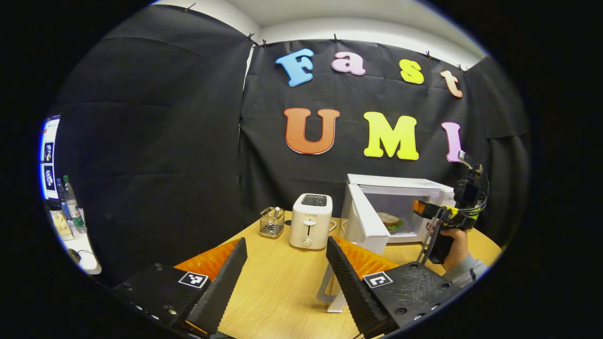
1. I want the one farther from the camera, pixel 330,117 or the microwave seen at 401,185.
pixel 330,117
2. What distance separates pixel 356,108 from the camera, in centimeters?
The depth is 85.4 centimeters.
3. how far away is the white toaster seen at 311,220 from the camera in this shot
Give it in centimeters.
46.4 centimeters from the camera.
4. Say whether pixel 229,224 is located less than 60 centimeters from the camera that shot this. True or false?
False.
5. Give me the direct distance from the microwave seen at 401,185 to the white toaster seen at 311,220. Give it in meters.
I'd say 0.312 meters.
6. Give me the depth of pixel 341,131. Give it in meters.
The depth is 0.875 meters.
